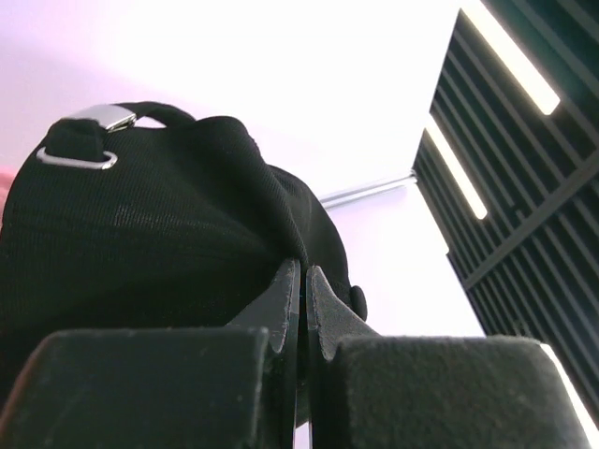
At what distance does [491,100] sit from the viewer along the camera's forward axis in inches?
87.77

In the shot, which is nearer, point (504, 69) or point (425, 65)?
point (425, 65)

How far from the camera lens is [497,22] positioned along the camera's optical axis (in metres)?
2.003

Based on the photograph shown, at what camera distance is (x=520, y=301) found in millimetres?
2481

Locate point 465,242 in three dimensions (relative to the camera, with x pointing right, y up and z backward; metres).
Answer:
(1.312, -0.122, -2.981)

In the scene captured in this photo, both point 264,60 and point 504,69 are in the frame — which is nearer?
point 264,60

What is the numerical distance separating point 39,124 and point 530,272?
102.46 inches

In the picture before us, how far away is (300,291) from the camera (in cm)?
11.5

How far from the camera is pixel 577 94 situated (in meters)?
1.653

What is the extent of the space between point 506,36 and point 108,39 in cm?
218.9

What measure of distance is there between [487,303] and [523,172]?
1211 mm

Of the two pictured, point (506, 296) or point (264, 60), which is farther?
point (506, 296)

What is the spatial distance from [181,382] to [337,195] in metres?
0.864

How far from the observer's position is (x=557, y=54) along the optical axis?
170.0 centimetres

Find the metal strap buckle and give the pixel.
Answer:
(110,116)

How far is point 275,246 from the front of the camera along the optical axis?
14.5cm

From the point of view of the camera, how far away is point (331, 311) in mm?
95

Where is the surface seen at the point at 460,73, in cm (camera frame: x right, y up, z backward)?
(104.9, 104.7, -245.6)

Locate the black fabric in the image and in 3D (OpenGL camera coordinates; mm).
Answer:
(140,224), at (-59, 1, -132)
